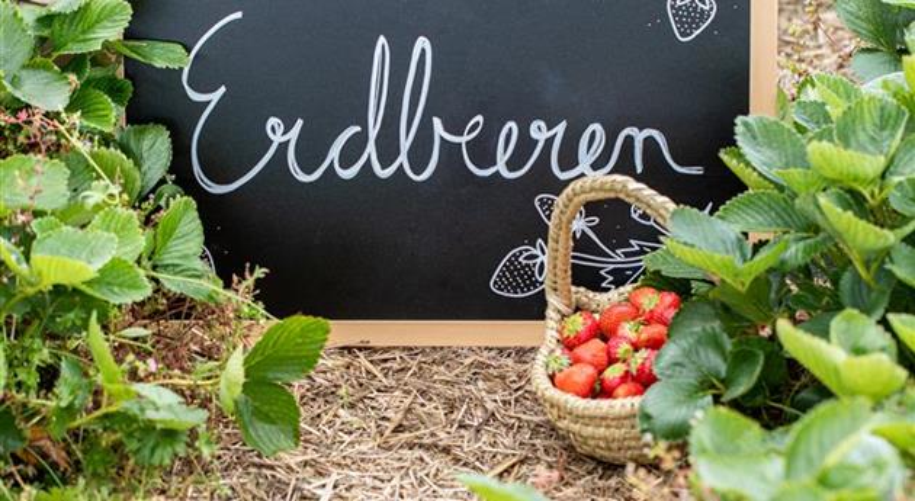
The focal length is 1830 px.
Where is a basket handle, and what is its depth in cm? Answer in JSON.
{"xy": [568, 218], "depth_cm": 160.2}
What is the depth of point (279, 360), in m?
1.481
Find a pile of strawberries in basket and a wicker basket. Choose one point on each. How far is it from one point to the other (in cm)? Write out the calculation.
Pile of strawberries in basket: pixel (613, 346), depth ≈ 157.2 cm
Wicker basket: pixel (564, 298), depth ≈ 165.3 cm
Gap across the image ≈ 5.4 cm
Depth gap = 165.3 - 157.2 = 8.1 cm
Straight-line distance = √(gap across the image² + depth gap²) = √(5.4² + 8.1²) = 9.7 cm
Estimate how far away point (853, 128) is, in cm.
136.2
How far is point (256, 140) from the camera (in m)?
1.723
